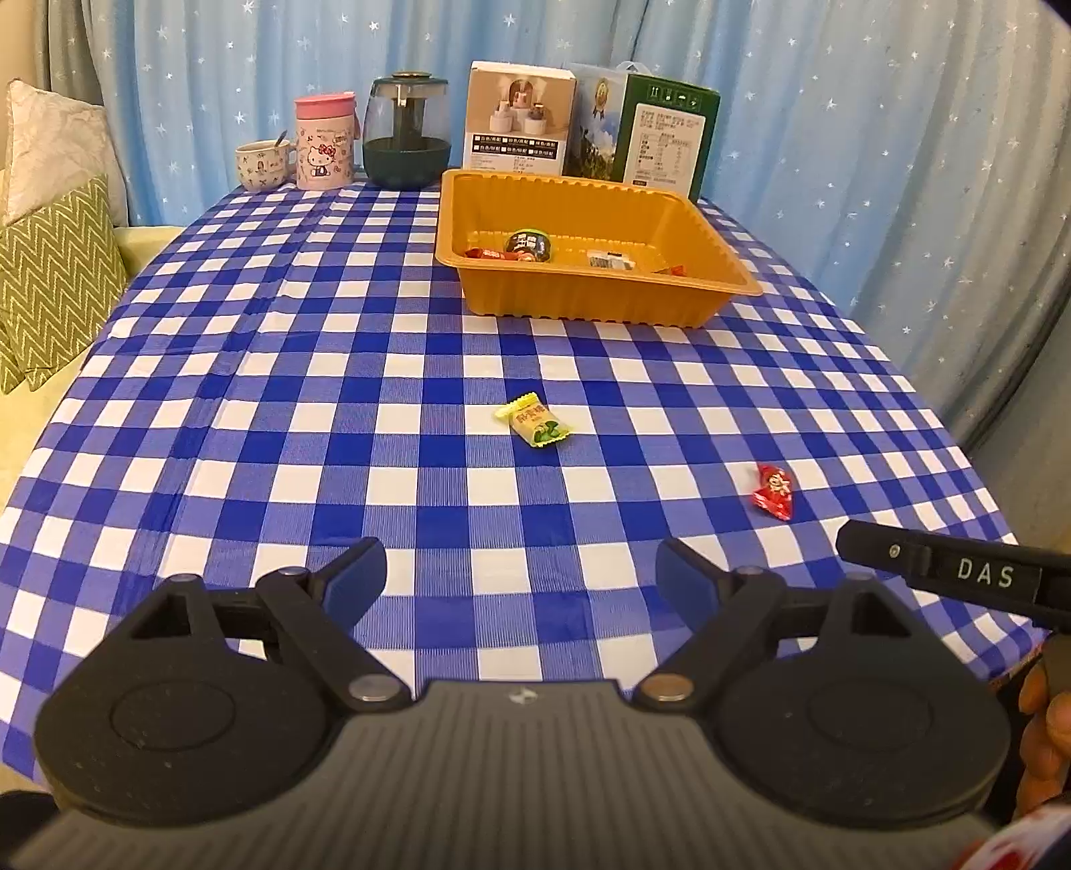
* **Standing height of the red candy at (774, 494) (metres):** 0.018
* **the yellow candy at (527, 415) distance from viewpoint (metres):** 0.311
